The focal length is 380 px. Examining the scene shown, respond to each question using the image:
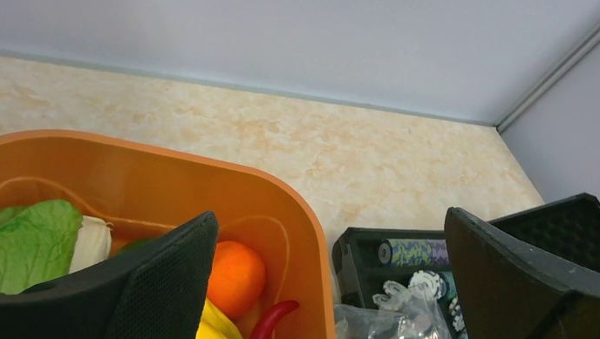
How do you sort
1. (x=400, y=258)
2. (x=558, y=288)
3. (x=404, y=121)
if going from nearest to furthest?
(x=558, y=288) < (x=400, y=258) < (x=404, y=121)

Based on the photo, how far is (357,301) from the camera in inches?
17.37

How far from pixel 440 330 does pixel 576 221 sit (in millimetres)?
331

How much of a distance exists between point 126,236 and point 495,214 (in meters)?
0.655

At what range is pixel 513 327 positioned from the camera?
0.292 ft

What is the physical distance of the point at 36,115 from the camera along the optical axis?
50.1 cm

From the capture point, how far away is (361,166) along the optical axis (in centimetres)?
66.4

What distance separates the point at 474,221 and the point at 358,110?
0.662 meters

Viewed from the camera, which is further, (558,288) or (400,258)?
(400,258)

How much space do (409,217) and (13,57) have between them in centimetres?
63.9

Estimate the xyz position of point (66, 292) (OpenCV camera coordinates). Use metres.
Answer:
(-0.043, 0.023, 0.073)

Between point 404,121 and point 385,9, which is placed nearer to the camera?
point 385,9

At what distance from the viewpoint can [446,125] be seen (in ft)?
2.833

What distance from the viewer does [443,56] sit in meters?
0.754

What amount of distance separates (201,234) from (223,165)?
0.701 ft

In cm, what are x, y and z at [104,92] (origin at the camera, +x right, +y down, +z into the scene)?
(-27.8, -11.0, 56.2)

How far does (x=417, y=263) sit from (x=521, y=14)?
22.13 inches

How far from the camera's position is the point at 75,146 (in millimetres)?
310

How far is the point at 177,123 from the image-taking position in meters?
0.575

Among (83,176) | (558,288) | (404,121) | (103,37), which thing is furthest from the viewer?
(404,121)

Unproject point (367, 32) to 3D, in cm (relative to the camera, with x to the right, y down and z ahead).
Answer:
(12.2, -24.6, 66.8)

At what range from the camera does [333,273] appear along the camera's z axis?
508 millimetres

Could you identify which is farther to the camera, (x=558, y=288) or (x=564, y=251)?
(x=564, y=251)
